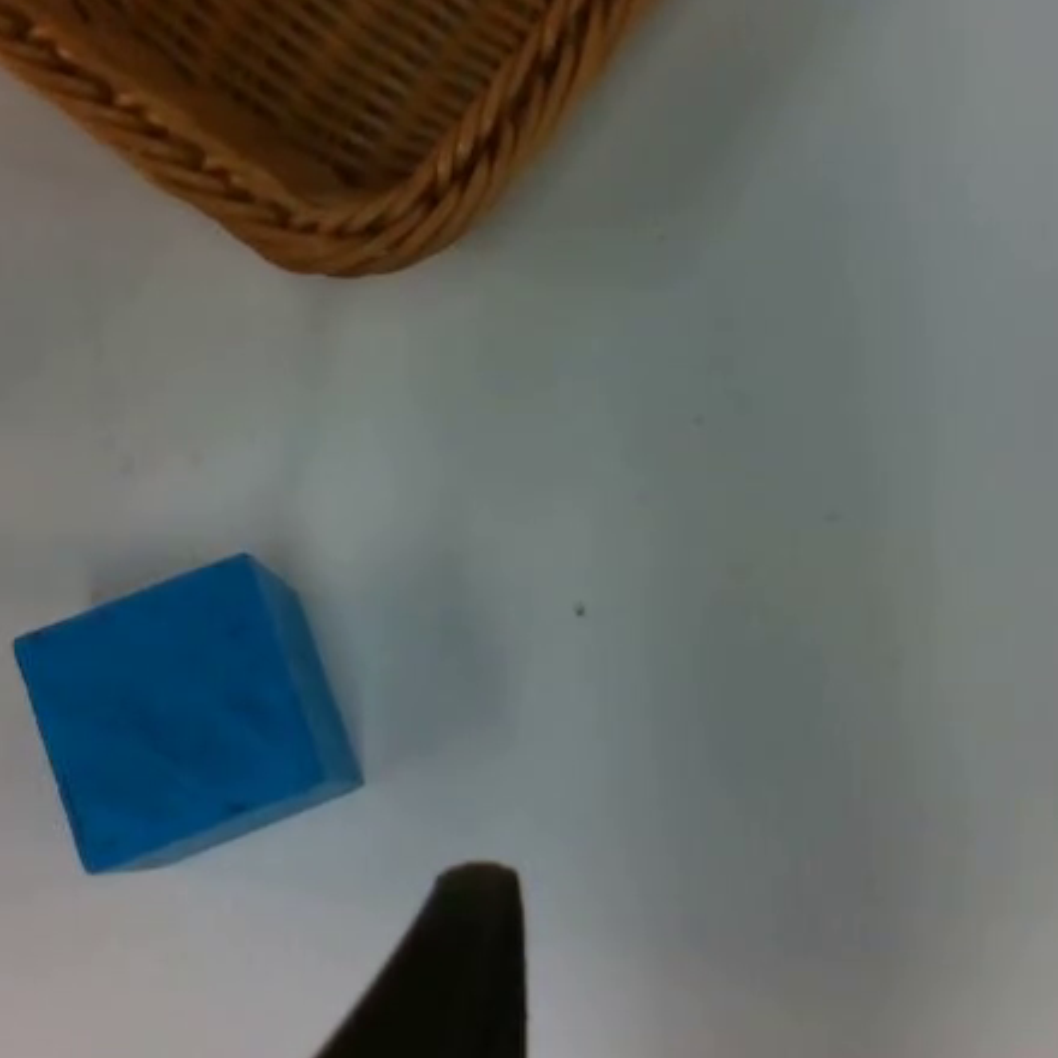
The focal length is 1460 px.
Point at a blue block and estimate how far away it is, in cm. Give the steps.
Position in the image: (188, 715)
Opposite edges: (52, 761), (322, 666)
Span in the image = sqrt((322 - 52)**2 + (761 - 666)**2) = 286 px
Real span ~ 5.9 cm
Distance = focal length * real span / span in the image = 1460 * 5.9 / 286 = 30.1 cm
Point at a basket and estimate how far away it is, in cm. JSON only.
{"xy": [342, 107], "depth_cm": 35.2}
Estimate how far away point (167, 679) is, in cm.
29.3
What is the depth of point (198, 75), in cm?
35.2
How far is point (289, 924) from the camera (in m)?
0.332
